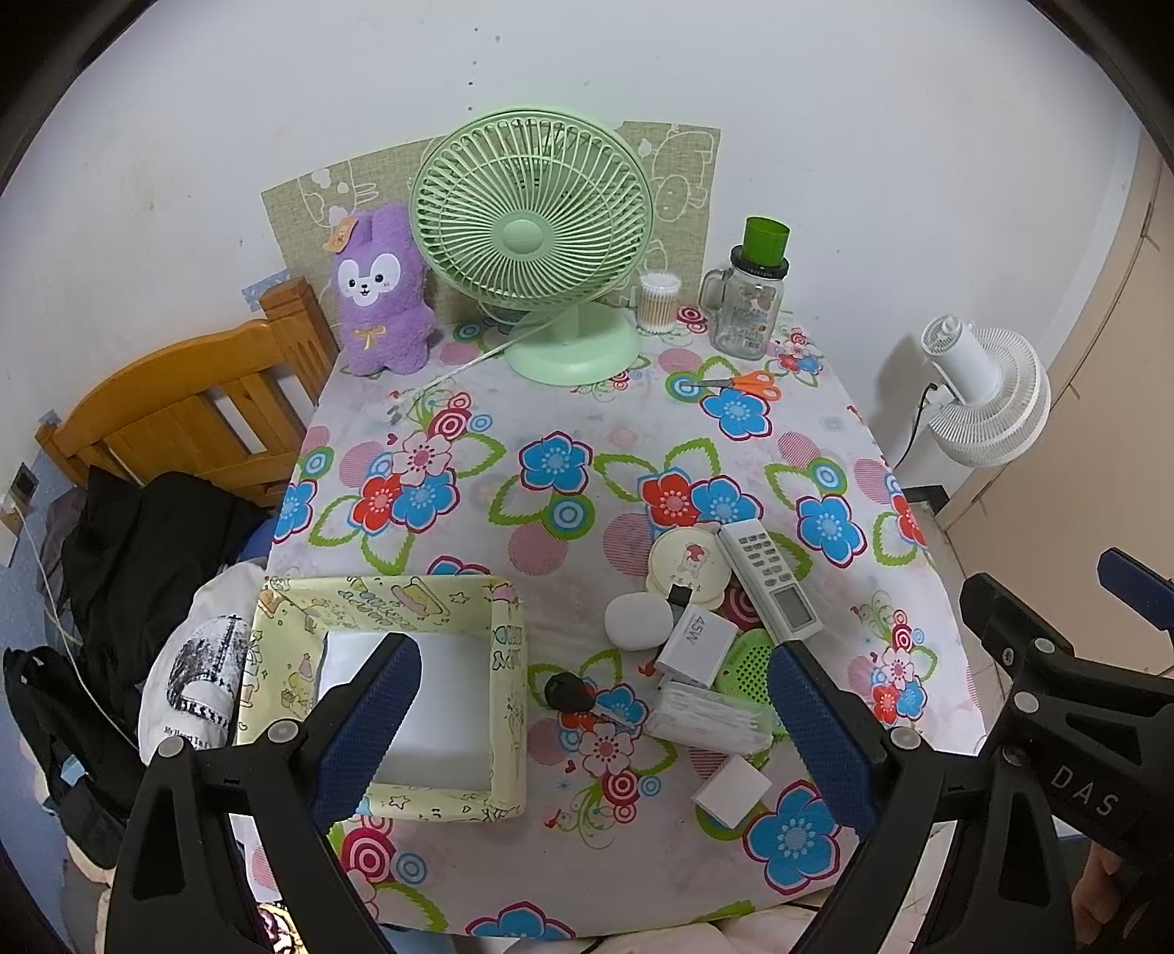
How far does the white charger at 695,637 lie from the point of view of this shot, in m? A rough figure will do. Answer in a sentence.
=> Along the camera's viewing axis, the white charger at 695,637 is 0.33 metres out.
For a two-finger grasp, how wide is the white pebble-shaped case at 636,621, in m? A rough figure will do. Answer in a sentence.
=> Side to side, the width of the white pebble-shaped case at 636,621 is about 0.06 metres.
hey which is further back, the black key at 569,692 or the round cream case at 686,561
Answer in a sentence.
=> Given the black key at 569,692 and the round cream case at 686,561, the farther one from the lens is the round cream case.
Camera-to-white remote at 767,577 range, in m? A rough figure will do. Answer in a sentence.
=> Measured from the camera, the white remote at 767,577 is 0.36 metres away.
Which has the lower depth value, the small white cube at 734,789 or the green perforated disc at 745,664? Answer in a sentence.
=> In the depth comparison of the small white cube at 734,789 and the green perforated disc at 745,664, the closer one is the small white cube.
